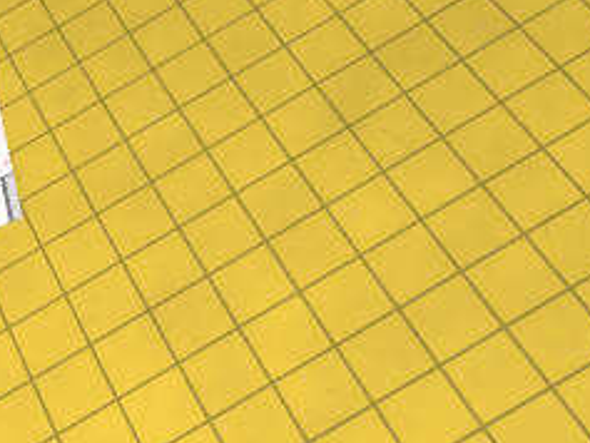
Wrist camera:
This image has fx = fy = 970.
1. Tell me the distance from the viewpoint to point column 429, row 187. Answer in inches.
That's 15.2 inches.
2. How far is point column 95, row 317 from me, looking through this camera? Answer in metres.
I'd estimate 0.382 metres.
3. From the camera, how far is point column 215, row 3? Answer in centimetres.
45.5 centimetres or so.
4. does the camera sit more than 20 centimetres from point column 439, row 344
Yes
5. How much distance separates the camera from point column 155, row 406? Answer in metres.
The camera is 0.358 metres from point column 155, row 406.
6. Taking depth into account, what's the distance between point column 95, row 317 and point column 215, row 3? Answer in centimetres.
My estimate is 16.2 centimetres.
